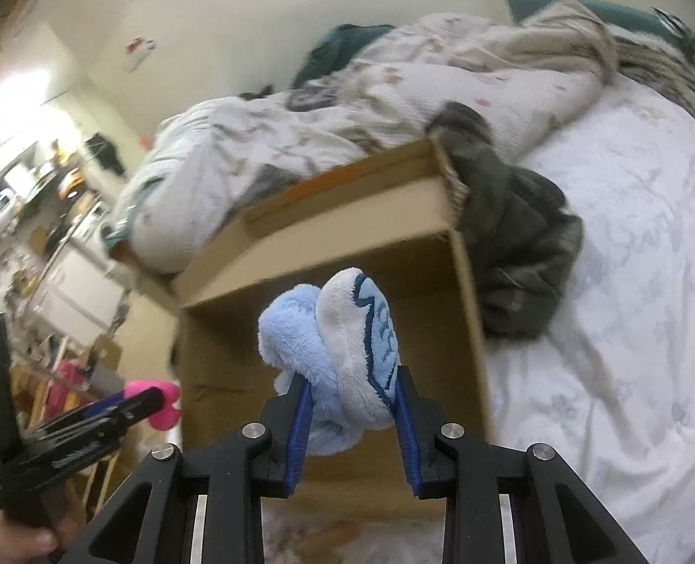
Operator: Check whether the distance from the camera to the light blue plush toy at column 332, row 341 is below 61 mm.
Robot: No
Operator: is pixel column 142, row 425 more distant from the lens than pixel column 310, row 258
Robot: Yes
Operator: Straight-line distance, the pink toy at column 169, row 402 to the light blue plush toy at column 332, row 341, in millimetres? A rough figure will do.
Robot: 173 mm
Operator: What's the camera depth reading for pixel column 339, row 181, in millimetres? A rough figure will do.
Robot: 369 mm
Operator: Pixel column 206, row 261: how much farther than pixel column 604, row 376, in millimetres? A rough figure will do.
Robot: 163 mm
